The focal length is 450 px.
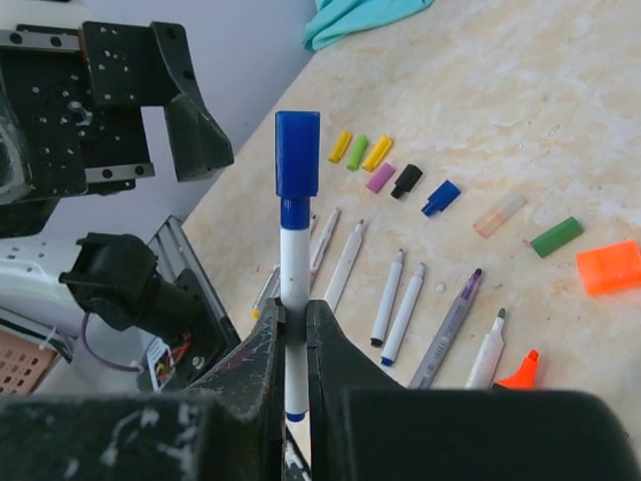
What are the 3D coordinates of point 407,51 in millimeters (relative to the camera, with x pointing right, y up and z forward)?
(106, 230, 549)

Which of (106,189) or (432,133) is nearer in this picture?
(106,189)

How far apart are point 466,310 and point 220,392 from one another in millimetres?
260

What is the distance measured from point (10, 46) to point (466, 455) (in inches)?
11.91

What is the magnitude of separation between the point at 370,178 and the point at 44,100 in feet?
0.934

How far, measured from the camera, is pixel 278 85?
81.5 cm

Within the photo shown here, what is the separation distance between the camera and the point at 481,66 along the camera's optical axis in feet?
1.438

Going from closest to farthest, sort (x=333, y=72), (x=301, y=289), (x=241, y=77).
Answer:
(x=301, y=289) < (x=333, y=72) < (x=241, y=77)

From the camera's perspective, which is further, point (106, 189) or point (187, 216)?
point (187, 216)

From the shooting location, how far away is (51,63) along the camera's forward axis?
260 millimetres

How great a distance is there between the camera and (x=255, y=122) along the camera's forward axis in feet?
2.696

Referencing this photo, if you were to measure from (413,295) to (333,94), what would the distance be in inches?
14.93

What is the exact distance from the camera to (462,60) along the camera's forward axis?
46.3 centimetres

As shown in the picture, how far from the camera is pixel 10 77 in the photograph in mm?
246

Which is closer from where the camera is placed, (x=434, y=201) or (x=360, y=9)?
(x=434, y=201)

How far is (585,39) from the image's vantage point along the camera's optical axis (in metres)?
0.366

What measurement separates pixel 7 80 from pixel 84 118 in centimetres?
4.2

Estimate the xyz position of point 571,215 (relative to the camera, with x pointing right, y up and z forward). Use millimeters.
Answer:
(165, 17, 295)

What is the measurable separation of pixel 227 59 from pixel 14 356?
64.6 centimetres

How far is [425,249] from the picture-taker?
0.365m

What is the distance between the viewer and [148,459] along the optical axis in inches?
1.20

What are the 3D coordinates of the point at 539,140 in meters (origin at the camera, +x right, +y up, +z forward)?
(0.168, 0.076, 0.345)

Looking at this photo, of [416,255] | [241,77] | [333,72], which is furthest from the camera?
[241,77]
